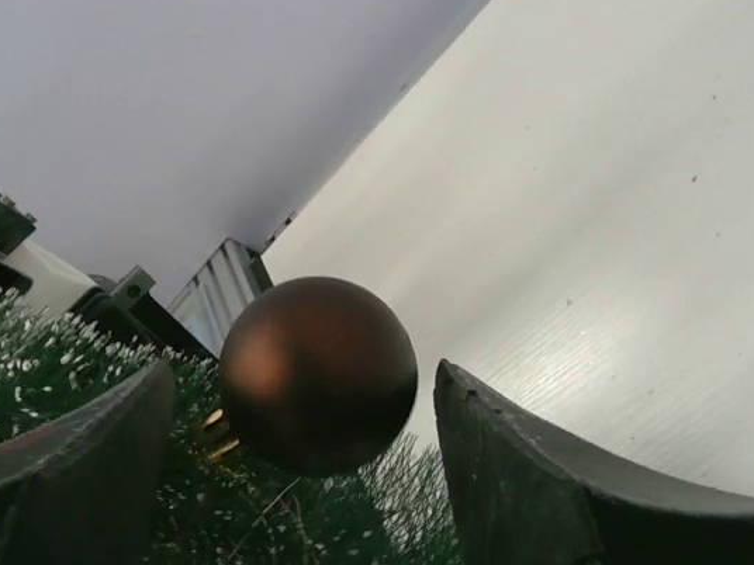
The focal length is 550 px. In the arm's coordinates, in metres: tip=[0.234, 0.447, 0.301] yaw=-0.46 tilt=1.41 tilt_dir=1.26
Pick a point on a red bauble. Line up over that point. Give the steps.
Red bauble: pixel (317, 360)
Spot straight below the gripper: (305, 375)
Error right in the picture ≈ 0.020 m
Error up in the picture ≈ -0.006 m (as if seen from straight overhead; perspective puts the point's pixel above the landing spot)
Picture right, in the arm's axes = (cos(yaw), sin(yaw)) = (cos(-0.46), sin(-0.46)) = (0.896, -0.444)
Picture up, in the arm's axes = (-sin(yaw), cos(yaw)) = (0.444, 0.896)
Move = error right × picture right + error up × picture up = 0.020 × (0.896, -0.444) + (-0.006) × (0.444, 0.896) = (0.015, -0.014) m
New position = tip + move = (0.234, 0.447) + (0.015, -0.014) = (0.249, 0.433) m
Distance to move = √(0.015² + (-0.014)²) = 0.021 m
Lined up to begin with (within 0.02 m)? 0.021 ≥ 0.02, so no
